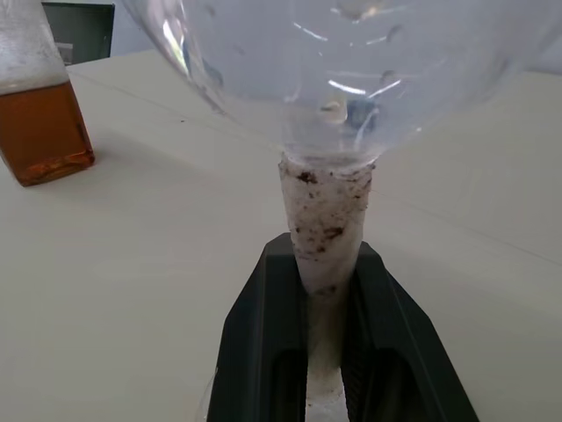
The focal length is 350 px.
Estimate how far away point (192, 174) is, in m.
0.252
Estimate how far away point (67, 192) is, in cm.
24.1
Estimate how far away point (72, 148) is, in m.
0.242
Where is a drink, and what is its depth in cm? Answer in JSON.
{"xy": [46, 147], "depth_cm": 23.1}
